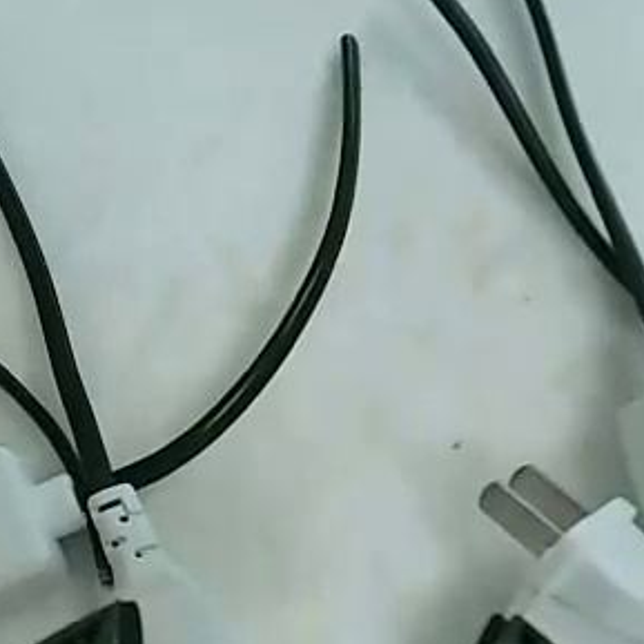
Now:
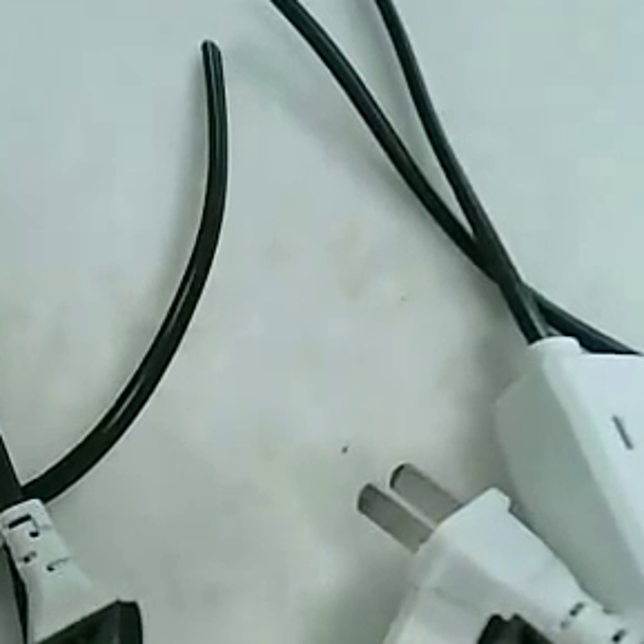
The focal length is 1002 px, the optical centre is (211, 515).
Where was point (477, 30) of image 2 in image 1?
[623, 28]
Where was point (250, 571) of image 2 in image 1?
[351, 561]
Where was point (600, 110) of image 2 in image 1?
out of view
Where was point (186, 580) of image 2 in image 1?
[284, 565]
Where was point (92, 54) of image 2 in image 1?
[222, 24]
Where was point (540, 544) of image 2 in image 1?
out of view
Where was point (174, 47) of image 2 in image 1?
[308, 23]
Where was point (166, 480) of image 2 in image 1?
[270, 462]
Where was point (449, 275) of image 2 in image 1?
[577, 276]
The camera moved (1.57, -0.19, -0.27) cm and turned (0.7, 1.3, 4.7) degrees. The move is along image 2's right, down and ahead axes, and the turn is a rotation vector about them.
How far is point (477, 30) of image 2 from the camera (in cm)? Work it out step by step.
Same point in image 1: (623, 28)
Lens distortion: small
Without the rotation = (623, 28) rotated by (-0.7, -1.3, -4.7) degrees = (554, 16)
Shift in x = 554 − 477 = 77 px
Pixels from centre = 554 − 211 = 343 px
Depth = (focal length × move right − pixels from centre × move ahead) / shift = (1002 × 1.57 − 343 × (-0.27)) / 77 = (1573.14 − (-92.61)) / 77 = 1665.75 / 77 = 21.6 cm
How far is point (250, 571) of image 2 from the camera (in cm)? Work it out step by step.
Same point in image 1: (351, 561)
Lens distortion: small
Without the rotation = (351, 561) rotated by (-0.7, -1.3, -4.7) degrees = (332, 562)
Shift in x = 332 − 250 = 82 px
Pixels from centre = 332 − 211 = 121 px
Depth = (focal length × move right − pixels from centre × move ahead) / shift = (1002 × 1.57 − 121 × (-0.27)) / 82 = (1573.14 − (-32.67)) / 82 = 1605.81 / 82 = 19.6 cm
